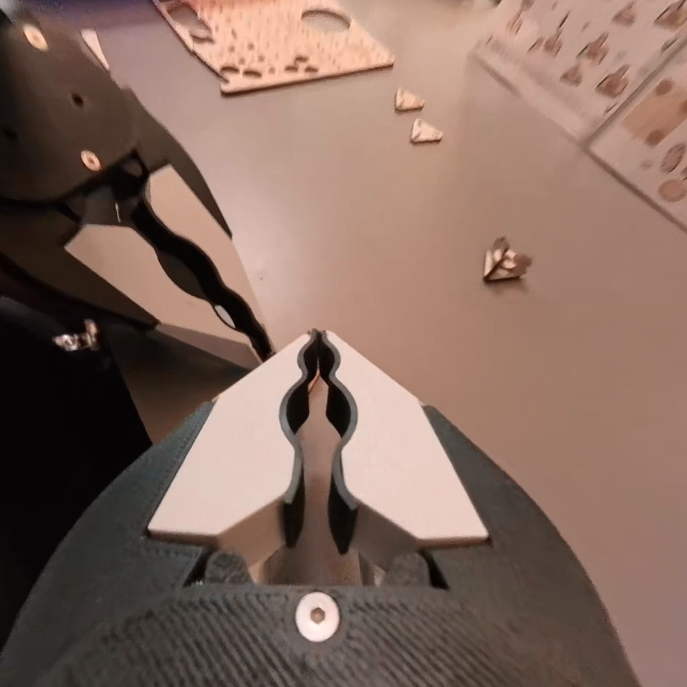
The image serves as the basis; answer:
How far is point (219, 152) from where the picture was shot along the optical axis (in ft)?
0.918

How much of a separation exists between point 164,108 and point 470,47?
349 mm

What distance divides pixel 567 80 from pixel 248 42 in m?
0.305

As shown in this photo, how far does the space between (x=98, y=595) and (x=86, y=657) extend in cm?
1.1

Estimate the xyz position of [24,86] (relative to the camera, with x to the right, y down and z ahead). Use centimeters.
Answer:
(-10.7, -8.5, 12.0)

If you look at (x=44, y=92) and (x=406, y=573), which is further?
(x=44, y=92)

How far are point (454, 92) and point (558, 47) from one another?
10.1 cm

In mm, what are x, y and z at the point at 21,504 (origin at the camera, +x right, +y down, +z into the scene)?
(-130, 66, 133)

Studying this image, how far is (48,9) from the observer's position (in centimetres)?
33.3

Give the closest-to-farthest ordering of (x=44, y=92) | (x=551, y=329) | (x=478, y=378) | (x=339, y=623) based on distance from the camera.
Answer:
(x=339, y=623), (x=44, y=92), (x=478, y=378), (x=551, y=329)

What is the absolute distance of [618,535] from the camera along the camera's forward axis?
0.188 meters

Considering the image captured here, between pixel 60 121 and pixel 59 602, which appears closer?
pixel 59 602

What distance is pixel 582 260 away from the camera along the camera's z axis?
0.292m

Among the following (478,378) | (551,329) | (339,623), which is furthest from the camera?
(551,329)

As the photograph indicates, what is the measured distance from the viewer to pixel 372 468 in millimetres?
75

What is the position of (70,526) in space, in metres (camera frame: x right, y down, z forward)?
(-0.115, 0.078, 0.139)

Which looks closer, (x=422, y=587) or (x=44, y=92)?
(x=422, y=587)

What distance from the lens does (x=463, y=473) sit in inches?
2.99

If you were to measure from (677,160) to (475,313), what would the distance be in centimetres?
24.6

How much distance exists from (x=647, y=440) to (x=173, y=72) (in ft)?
1.464

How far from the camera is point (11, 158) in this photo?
0.113 metres

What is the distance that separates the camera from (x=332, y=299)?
0.757 feet

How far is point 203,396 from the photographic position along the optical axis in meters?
0.183
